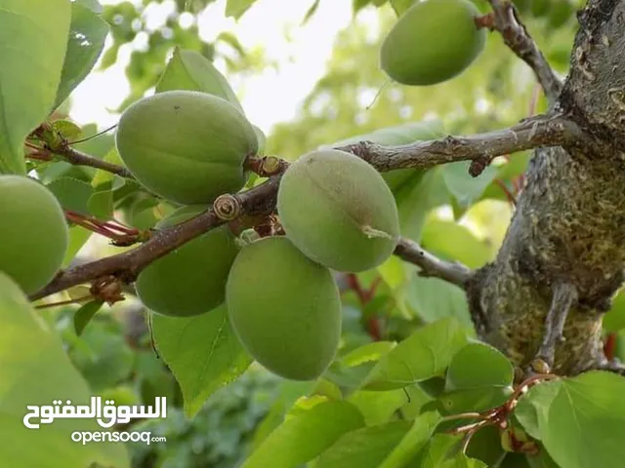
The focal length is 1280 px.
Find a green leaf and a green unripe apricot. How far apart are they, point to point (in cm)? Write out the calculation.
Green leaf: at (199, 353), depth ≈ 40.9 cm
Green unripe apricot: at (284, 308), depth ≈ 34.2 cm
Difference across the image ≈ 3.4 cm
Depth difference = 40.9 − 34.2 = 6.7 cm
Straight-line distance = √(difference across the image² + depth difference²) = √(3.4² + 6.7²) = 7.5 cm
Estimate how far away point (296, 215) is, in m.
0.332
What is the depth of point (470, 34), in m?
0.446
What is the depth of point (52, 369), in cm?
26.2
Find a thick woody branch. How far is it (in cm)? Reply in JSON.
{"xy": [362, 150], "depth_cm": 36.1}
